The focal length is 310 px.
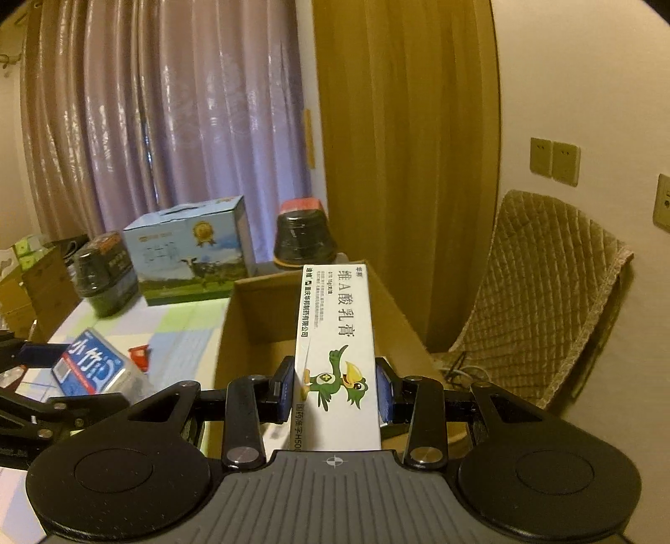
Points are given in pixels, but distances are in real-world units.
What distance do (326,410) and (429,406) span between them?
0.050 meters

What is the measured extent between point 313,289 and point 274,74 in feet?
4.841

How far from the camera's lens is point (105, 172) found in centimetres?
128.1

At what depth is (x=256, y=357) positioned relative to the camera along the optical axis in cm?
49.8

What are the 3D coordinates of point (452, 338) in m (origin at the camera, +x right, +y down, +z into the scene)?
(0.425, 0.174, 1.058)

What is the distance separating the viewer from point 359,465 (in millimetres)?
56

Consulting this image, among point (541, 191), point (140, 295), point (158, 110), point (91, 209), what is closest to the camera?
point (541, 191)

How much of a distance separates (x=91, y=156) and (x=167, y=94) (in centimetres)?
56.0

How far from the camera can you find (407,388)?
0.099 metres

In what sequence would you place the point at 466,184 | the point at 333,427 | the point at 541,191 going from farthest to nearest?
the point at 466,184, the point at 541,191, the point at 333,427

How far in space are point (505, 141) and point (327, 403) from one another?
0.887 meters

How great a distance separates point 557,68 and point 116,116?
72.26 inches

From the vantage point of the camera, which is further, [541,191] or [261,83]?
[261,83]

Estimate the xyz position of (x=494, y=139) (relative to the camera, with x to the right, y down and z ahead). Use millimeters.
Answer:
(449, -421, 724)

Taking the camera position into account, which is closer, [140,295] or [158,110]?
[140,295]

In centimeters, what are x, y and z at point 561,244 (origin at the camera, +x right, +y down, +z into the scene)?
(47.0, -9.5, 51.8)

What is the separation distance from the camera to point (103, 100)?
1.092 metres

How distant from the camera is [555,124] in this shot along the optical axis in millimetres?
499

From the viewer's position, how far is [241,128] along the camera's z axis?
133.0cm

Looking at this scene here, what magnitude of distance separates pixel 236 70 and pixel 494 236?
1358 millimetres

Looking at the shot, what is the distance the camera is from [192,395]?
0.263 feet

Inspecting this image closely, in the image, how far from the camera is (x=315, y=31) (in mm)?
551

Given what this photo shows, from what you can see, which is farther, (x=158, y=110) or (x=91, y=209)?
(x=91, y=209)
